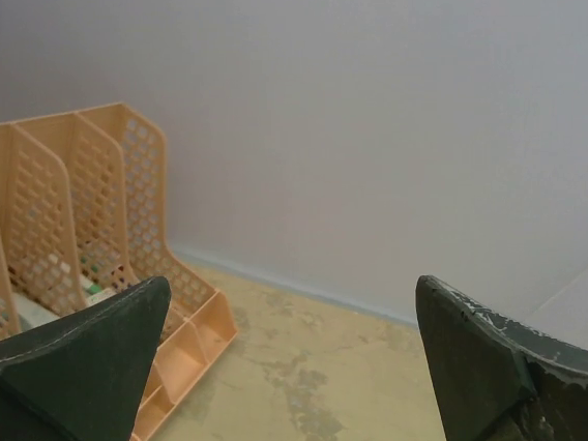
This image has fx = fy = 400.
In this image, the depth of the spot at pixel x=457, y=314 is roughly 10.6 cm.
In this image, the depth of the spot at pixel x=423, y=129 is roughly 67.9 cm.
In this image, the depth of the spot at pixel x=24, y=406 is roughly 7.6 cm.
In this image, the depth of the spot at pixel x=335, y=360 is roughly 76.8 cm.
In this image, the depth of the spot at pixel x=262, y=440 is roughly 59.3 cm.
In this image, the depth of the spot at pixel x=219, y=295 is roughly 64.6 cm.
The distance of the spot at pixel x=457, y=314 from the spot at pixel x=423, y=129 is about 62.7 cm.
